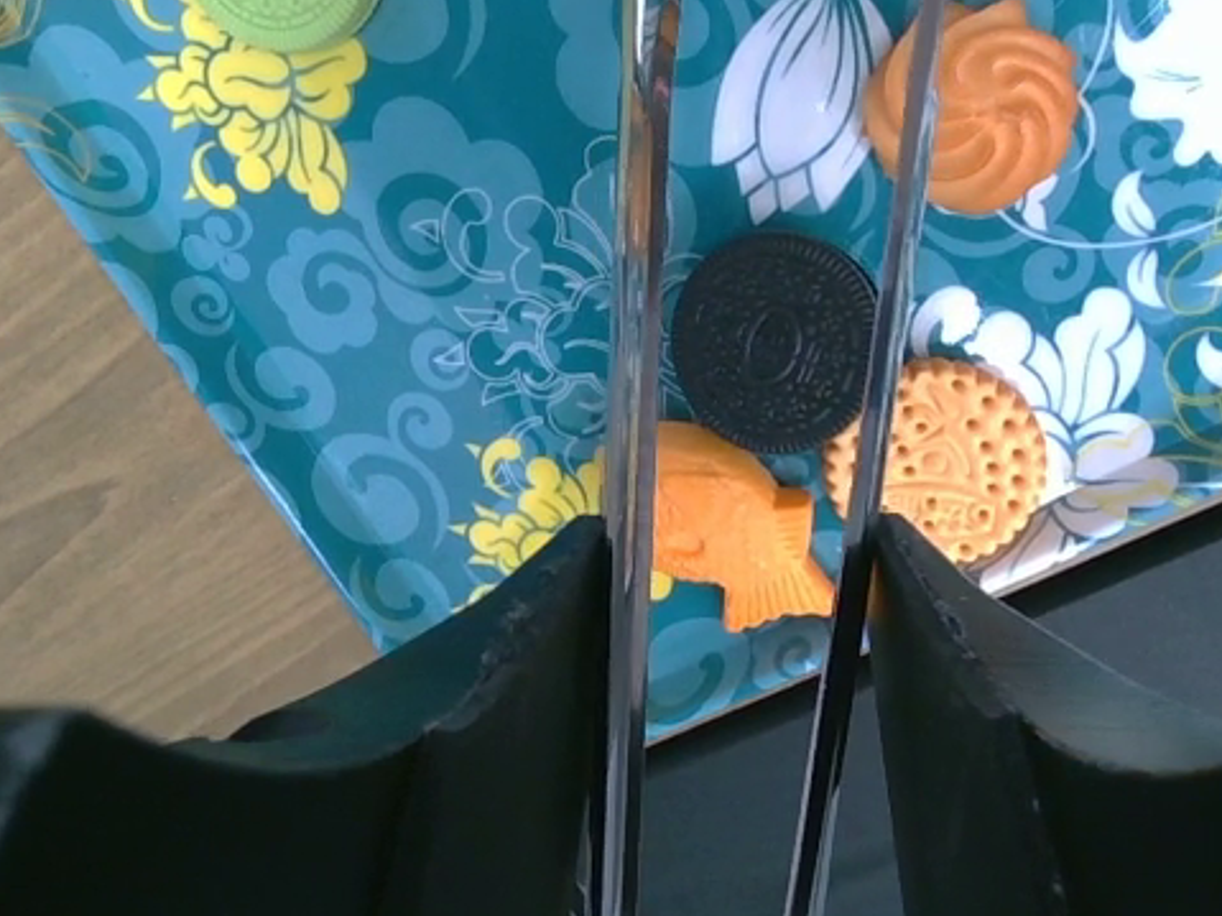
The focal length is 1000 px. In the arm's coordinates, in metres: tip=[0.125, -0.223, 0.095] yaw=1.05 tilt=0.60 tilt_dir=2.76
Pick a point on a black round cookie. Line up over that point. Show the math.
Black round cookie: pixel (776, 310)
Going straight down, the gripper lands at: (767, 423)
Offset right in the picture: about 0.002 m
Offset up in the picture: about 0.023 m
Picture right, in the arm's axes = (cos(yaw), sin(yaw)) = (cos(1.05), sin(1.05)) = (0.498, 0.867)
Picture up, in the arm's axes = (-sin(yaw), cos(yaw)) = (-0.867, 0.498)
Move = offset right * picture right + offset up * picture up = 0.002 * (0.498, 0.867) + 0.023 * (-0.867, 0.498) = (-0.019, 0.013) m
Goal = tip + move = (0.125, -0.223) + (-0.019, 0.013) = (0.106, -0.210) m
Length of the move = sqrt((-0.019)^2 + 0.013^2) = 0.023 m
Lined up before moving (within 0.02 m)? 0.023 >= 0.02, so no
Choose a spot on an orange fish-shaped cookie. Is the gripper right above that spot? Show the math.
Orange fish-shaped cookie: pixel (730, 529)
Going straight down, the gripper lands at: (767, 423)
Offset right in the picture: about -0.008 m
Offset up in the picture: about -0.026 m
Picture right, in the arm's axes = (cos(yaw), sin(yaw)) = (cos(1.05), sin(1.05)) = (0.498, 0.867)
Picture up, in the arm's axes = (-sin(yaw), cos(yaw)) = (-0.867, 0.498)
Move = offset right * picture right + offset up * picture up = -0.008 * (0.498, 0.867) + (-0.026) * (-0.867, 0.498) = (0.019, -0.020) m
Goal = tip + move = (0.125, -0.223) + (0.019, -0.020) = (0.144, -0.243) m
Length of the move = sqrt(0.019^2 + (-0.020)^2) = 0.028 m
Lined up (within 0.02 m)? 0.028 >= 0.02, so no
